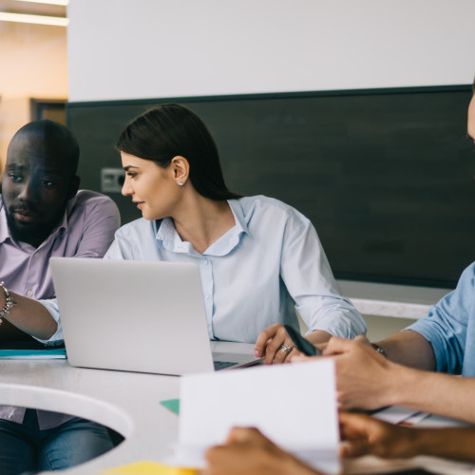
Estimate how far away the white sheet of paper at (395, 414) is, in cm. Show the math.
Opposite edges: (372, 414), (415, 414)
Real size ≈ 7.1 cm
Size in pixels = 415 - 372 = 43 px
Focal length ≈ 690 px
Depth = focal length · real size / size in pixels = 690 · 7.1 / 43 = 113.9 cm
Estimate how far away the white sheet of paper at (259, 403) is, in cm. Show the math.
Opposite edges: (179, 416), (337, 416)
Real size ≈ 19.7 cm
Size in pixels = 337 - 179 = 158 px
Depth = focal length · real size / size in pixels = 690 · 19.7 / 158 = 86.0 cm
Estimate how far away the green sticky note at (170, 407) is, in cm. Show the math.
Opposite edges: (159, 403), (179, 403)
Real size ≈ 3.4 cm
Size in pixels = 179 - 159 = 20 px
Depth = focal length · real size / size in pixels = 690 · 3.4 / 20 = 117.3 cm
